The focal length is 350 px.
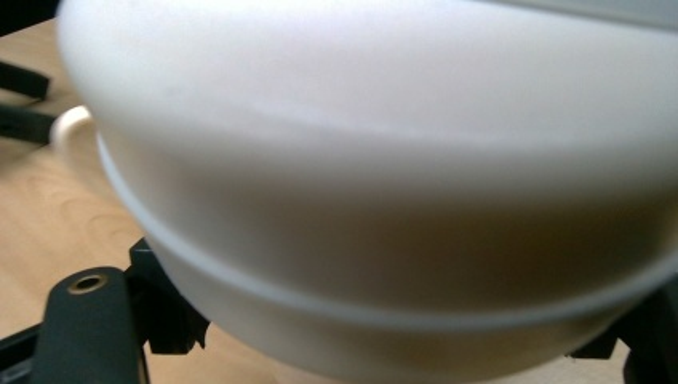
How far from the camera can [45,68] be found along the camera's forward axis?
0.364 m

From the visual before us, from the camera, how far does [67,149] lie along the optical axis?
0.884 ft

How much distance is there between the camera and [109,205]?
229 mm

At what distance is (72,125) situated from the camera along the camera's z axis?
0.283m

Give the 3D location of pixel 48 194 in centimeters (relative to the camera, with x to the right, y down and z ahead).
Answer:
(-20.0, 0.2, 23.8)

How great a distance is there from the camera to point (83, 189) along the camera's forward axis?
0.242 metres

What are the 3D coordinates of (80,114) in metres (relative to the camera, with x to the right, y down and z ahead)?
(-0.219, -0.066, 0.293)

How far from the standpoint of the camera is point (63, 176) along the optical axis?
0.823ft

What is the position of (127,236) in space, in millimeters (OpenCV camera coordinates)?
(-129, 27, 212)

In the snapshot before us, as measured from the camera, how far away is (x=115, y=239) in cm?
21.0

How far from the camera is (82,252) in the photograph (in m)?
0.205

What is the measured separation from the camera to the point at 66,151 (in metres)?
0.269
